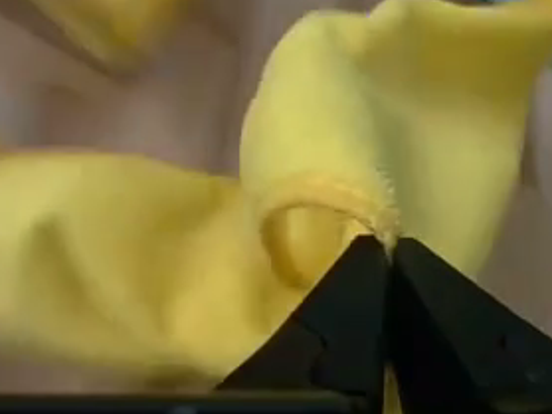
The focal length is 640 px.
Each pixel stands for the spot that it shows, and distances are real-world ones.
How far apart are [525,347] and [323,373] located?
2.2 cm

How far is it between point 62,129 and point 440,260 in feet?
0.66

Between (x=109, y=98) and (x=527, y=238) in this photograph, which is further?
(x=527, y=238)

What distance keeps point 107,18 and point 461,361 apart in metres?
0.23

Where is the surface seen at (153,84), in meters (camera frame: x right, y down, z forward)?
(-0.052, -0.053, 0.278)

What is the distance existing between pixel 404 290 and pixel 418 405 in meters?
0.01

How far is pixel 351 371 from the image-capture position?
63mm

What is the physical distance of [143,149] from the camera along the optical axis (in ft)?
0.88

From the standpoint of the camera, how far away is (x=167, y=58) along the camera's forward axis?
0.930 feet

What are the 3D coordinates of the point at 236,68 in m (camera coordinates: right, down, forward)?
(-0.018, -0.064, 0.296)

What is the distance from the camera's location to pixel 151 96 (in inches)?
10.85

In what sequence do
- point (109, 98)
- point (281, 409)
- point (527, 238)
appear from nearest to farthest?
point (281, 409), point (109, 98), point (527, 238)

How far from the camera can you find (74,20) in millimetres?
260

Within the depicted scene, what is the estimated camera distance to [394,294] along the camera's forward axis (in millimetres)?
87

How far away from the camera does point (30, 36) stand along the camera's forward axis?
263 mm

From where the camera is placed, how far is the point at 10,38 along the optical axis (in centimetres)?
25.9

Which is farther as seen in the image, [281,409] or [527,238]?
[527,238]

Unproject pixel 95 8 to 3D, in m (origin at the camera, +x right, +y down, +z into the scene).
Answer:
(-0.070, -0.078, 0.254)

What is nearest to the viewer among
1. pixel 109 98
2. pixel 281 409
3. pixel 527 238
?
pixel 281 409

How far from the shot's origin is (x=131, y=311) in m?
0.21

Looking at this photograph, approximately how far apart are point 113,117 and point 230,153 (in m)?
0.05

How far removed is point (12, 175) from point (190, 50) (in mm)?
99
